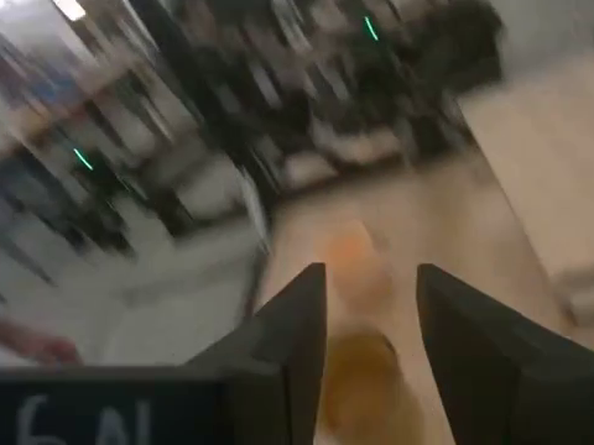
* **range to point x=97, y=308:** 2434 mm
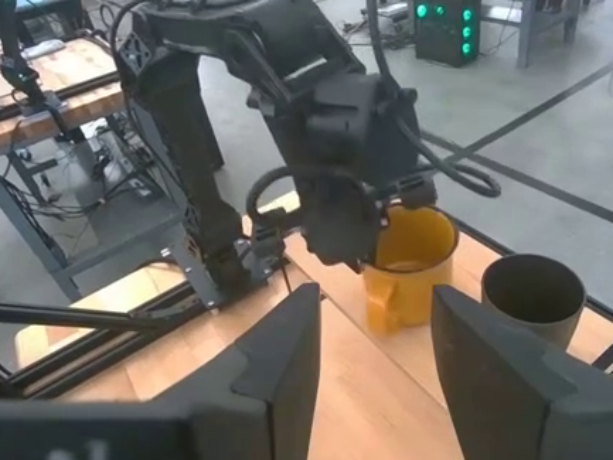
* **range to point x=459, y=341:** 87 mm
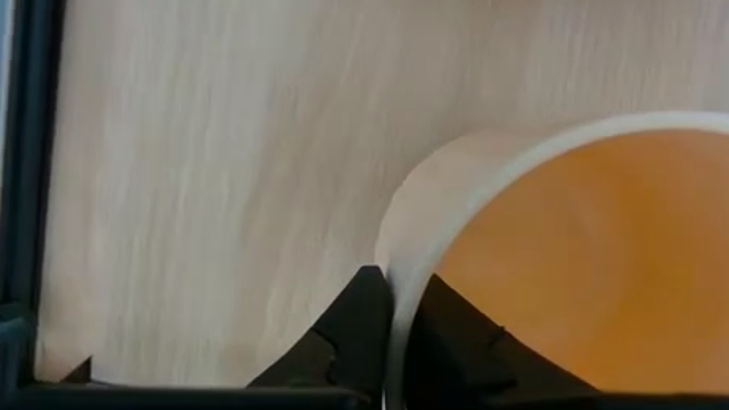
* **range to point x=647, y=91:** 177 mm
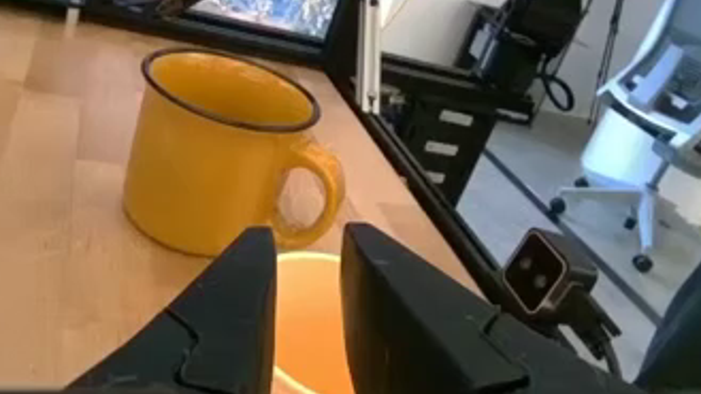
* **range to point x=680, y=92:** 2468 mm
